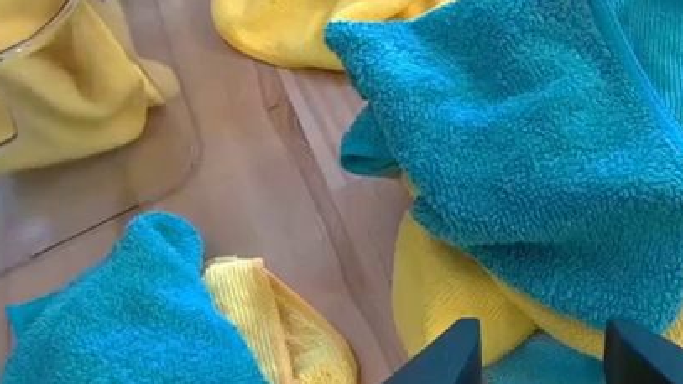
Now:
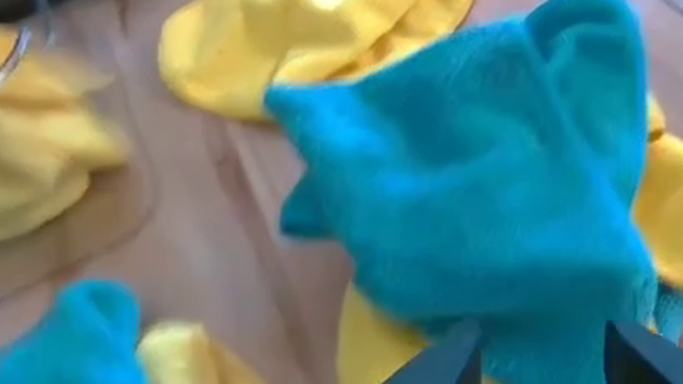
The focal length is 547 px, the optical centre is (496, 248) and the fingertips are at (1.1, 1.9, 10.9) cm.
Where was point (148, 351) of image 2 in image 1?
[213, 278]
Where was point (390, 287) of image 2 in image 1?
[449, 215]
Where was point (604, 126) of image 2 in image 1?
[665, 61]
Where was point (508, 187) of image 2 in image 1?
[568, 118]
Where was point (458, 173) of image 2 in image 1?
[519, 104]
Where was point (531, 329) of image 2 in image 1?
[588, 257]
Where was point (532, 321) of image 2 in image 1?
[591, 248]
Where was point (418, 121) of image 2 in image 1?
[477, 55]
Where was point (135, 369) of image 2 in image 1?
[201, 295]
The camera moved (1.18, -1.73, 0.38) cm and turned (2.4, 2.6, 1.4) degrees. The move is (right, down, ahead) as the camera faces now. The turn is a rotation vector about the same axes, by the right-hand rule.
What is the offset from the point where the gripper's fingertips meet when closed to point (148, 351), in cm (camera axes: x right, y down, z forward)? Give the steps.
In image 1: (213, 278)
Lens distortion: small
Without the rotation = (213, 278) rotated by (-2.4, -2.6, -1.4) degrees = (181, 310)
Parallax in y = 310 - 351 = -41 px
Pixels from centre = 310 - 248 = 62 px
Depth = (focal length * move down - pixels from centre * move ahead) / parallax = (547 * (-1.73) - 62 * 0.38) / (-41) = (-946.31 - 23.56) / (-41) = -969.87 / (-41) = 23.7 cm
Right of the camera: about -15.3 cm
Down from the camera: about 4.5 cm
Offset = (right, down, depth) - fingertips = (-15.3, 4.5, 23.7) - (1.1, 1.9, 10.9) = (-16.4, 2.6, 12.8) cm
Would closing now pinch that exact spot? no
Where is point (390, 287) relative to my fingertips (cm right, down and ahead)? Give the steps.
In image 1: (449, 215)
Lens distortion: small
Without the rotation = (449, 215) rotated by (-2.4, -2.6, -1.4) degrees = (423, 239)
Parallax in y = 239 - 287 = -48 px
Pixels from centre = 239 - 248 = -9 px
Depth = (focal length * move down - pixels from centre * move ahead) / parallax = (547 * (-1.73) - (-9) * 0.38) / (-48) = (-946.31 - (-3.42)) / (-48) = -942.89 / (-48) = 19.6 cm
Right of the camera = (x - centre x) * depth / focal length = (390 - 496) * 19.6 / 547 = -3.8 cm
Down from the camera = (y - centre y) * depth / focal length = (287 - 248) * 19.6 / 547 = 1.4 cm
Offset = (right, down, depth) - fingertips = (-3.8, 1.4, 19.6) - (1.1, 1.9, 10.9) = (-4.9, -0.5, 8.7) cm
Would closing now pinch that exact spot? no
